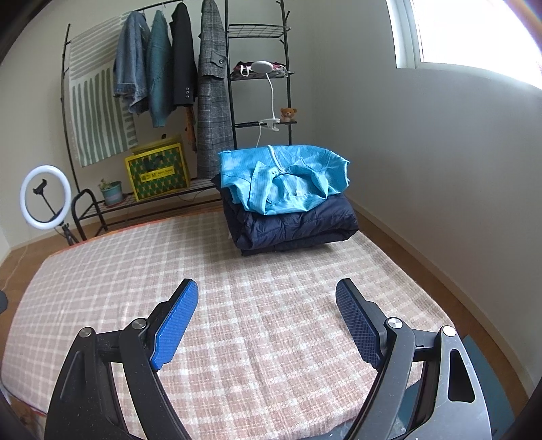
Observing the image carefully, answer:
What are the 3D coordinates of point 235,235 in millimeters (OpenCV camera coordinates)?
(-65, 22, 424)

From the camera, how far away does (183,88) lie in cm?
69.4

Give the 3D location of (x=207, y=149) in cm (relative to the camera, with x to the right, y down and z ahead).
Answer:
(-27.3, -34.4, 88.1)

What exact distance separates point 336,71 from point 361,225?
3.442ft

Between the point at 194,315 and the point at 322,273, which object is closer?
the point at 194,315

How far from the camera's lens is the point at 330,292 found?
1.179ft

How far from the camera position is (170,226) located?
601 mm

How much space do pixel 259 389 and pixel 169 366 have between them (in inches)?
5.43

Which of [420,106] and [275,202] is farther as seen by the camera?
[420,106]

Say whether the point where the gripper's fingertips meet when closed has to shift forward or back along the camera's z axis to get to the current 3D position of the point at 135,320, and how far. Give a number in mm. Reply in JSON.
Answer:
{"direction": "back", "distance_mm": 60}

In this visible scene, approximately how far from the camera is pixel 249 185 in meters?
0.439

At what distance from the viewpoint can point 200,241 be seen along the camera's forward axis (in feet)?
1.708

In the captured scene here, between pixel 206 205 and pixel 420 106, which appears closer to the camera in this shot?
pixel 420 106

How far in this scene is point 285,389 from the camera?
21.0cm

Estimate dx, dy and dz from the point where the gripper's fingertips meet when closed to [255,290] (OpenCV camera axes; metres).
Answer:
(-0.022, 0.087, 0.248)

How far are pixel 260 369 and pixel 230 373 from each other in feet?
0.139

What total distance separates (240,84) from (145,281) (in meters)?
1.452

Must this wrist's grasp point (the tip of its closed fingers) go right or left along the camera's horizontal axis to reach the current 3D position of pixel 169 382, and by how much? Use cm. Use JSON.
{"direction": "left", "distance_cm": 14.1}

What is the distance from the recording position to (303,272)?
1.359 ft

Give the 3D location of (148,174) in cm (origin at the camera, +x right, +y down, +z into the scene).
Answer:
(-64.7, -27.1, 97.7)

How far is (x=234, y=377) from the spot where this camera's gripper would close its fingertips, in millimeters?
204

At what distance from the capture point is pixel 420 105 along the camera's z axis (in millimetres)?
611

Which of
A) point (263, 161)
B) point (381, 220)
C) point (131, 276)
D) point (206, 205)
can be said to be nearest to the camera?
point (131, 276)

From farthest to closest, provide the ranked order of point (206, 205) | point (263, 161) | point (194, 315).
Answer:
point (206, 205), point (263, 161), point (194, 315)

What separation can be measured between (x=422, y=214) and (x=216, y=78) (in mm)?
1120

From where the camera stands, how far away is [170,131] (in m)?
1.076

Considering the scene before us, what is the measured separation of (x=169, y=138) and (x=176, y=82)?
1.437 ft
